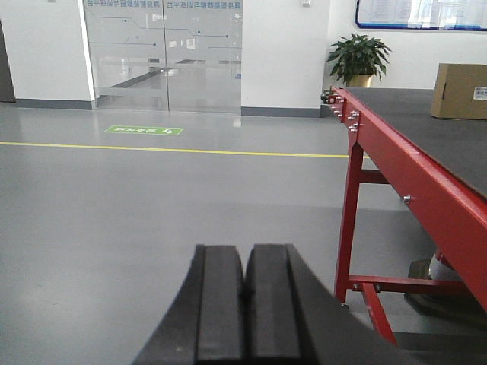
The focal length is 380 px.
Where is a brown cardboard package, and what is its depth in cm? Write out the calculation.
Pixel: (460, 90)
Opposite edges: (458, 118), (459, 63)
Apparent span = √((459 - 458)² + (118 - 63)²) = 55 px
Actual span ≈ 14.3 cm
Depth = focal length × actual span / apparent span = 380 × 14.3 / 55 = 98.8 cm
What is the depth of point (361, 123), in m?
1.039
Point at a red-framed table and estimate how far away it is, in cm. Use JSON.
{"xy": [396, 163], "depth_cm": 81.1}
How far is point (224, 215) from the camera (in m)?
2.068
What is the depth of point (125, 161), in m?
2.876
